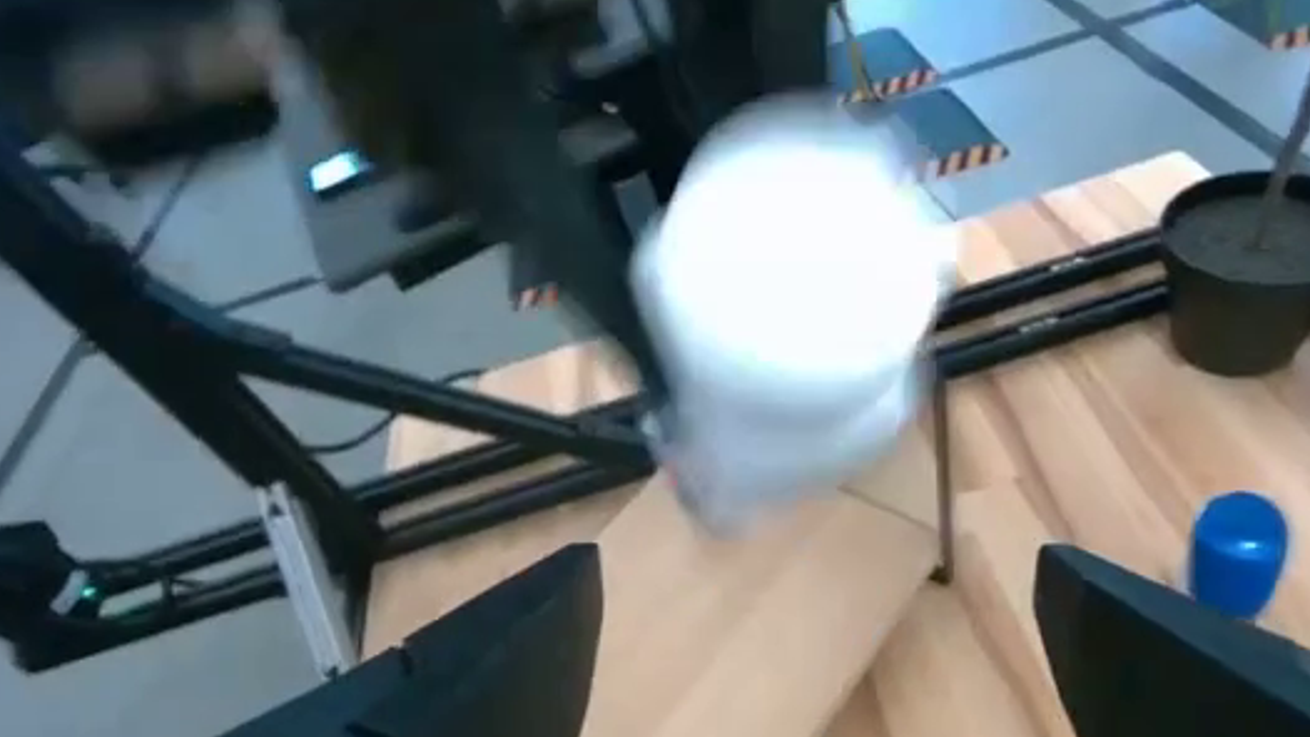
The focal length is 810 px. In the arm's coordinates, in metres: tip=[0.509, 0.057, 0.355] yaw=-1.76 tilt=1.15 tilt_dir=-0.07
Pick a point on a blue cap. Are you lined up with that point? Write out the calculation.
Blue cap: pixel (1239, 553)
Where the gripper would land if it went straight down: below the image
Error right in the image ≈ 0.156 m
Error up in the image ≈ 0.162 m
Image right, in the arm's axes = (cos(yaw), sin(yaw)) = (cos(-1.76), sin(-1.76)) = (-0.188, -0.982)
Image up, in the arm's axes = (-sin(yaw), cos(yaw)) = (0.982, -0.188)
Move = error right · image right + error up · image up = 0.156 · (-0.188, -0.982) + 0.162 · (0.982, -0.188) = (0.130, -0.184) m
New position = tip + move = (0.509, 0.057) + (0.130, -0.184) = (0.639, -0.127) m
Distance to move = √(0.130² + (-0.184)²) = 0.225 m
Lined up (within 0.02 m)? 0.225 ≥ 0.02, so no
